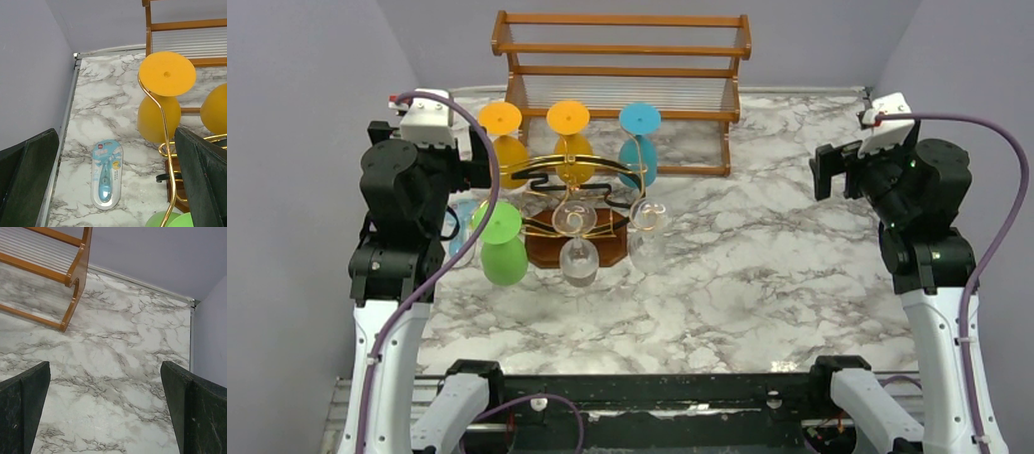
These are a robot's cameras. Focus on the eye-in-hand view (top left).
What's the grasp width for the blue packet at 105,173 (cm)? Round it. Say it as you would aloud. seven centimetres
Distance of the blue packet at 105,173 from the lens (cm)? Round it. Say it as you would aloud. forty-nine centimetres
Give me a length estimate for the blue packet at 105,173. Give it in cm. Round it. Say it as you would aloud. seventeen centimetres
